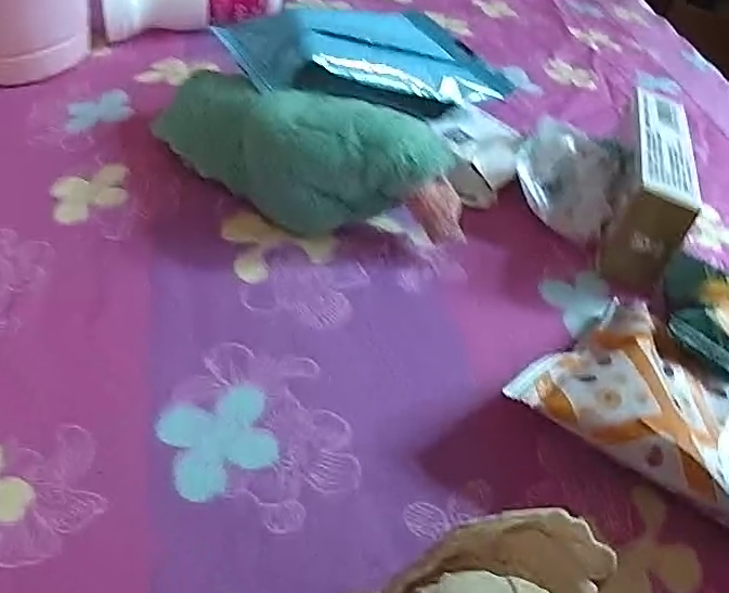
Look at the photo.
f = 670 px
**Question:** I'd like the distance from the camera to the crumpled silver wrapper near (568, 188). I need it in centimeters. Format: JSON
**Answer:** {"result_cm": 27.8}

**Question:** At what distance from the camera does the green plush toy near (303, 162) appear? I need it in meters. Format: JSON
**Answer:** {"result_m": 0.234}

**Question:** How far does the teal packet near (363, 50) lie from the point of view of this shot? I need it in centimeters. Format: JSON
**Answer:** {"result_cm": 27.7}

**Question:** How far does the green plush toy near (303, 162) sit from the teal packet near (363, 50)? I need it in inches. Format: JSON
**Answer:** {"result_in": 3.0}

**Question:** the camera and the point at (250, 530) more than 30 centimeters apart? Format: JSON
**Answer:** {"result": false}

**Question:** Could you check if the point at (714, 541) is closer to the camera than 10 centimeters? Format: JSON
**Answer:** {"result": false}

